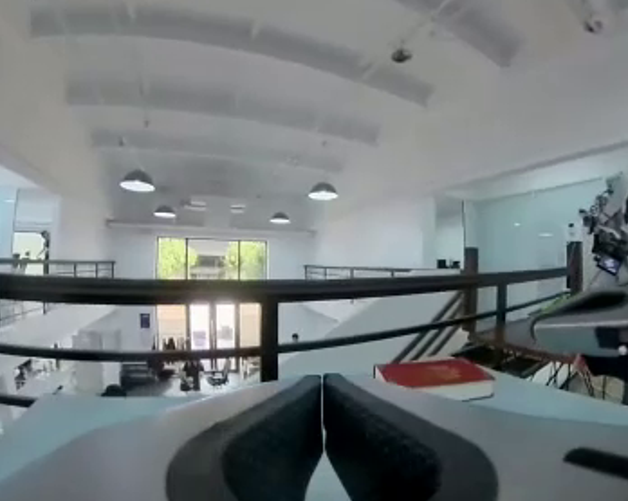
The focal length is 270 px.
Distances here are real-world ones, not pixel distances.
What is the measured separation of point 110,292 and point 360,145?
221.92 inches

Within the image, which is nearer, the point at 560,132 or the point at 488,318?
the point at 488,318

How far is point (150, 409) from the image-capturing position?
49.9cm

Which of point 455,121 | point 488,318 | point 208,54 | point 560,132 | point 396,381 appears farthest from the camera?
point 455,121

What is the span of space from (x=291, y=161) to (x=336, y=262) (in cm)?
242.3

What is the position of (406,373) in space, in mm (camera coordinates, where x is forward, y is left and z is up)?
(641, -237, -319)

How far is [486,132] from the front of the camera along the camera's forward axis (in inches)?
130.47

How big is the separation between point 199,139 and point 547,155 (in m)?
5.709

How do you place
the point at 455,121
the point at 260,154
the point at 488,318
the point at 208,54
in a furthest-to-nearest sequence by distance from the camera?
the point at 260,154, the point at 455,121, the point at 208,54, the point at 488,318

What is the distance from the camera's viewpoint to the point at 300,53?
3235 mm

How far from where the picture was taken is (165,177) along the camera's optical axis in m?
5.333

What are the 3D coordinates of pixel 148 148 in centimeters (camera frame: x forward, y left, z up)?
(464.4, 321.9, 197.3)

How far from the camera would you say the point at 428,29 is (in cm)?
253.1

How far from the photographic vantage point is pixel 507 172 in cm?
308.6

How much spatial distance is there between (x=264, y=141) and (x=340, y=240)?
8.752 ft

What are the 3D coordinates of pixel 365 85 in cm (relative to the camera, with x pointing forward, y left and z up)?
(389.4, -81.3, 265.0)

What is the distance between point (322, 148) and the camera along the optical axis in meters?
5.634

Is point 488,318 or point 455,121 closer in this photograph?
point 488,318

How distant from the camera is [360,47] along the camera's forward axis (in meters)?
3.154

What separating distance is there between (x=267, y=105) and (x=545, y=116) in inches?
167.72

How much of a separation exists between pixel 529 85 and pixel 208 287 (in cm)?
426.4

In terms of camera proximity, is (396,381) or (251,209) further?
(251,209)

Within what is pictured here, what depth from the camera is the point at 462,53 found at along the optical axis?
2.833 metres
